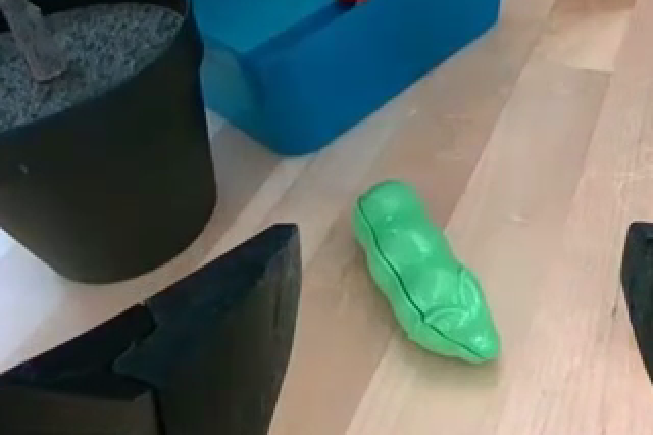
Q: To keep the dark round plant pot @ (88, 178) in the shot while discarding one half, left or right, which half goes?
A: right
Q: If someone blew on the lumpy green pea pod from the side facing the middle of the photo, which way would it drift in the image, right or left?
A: right
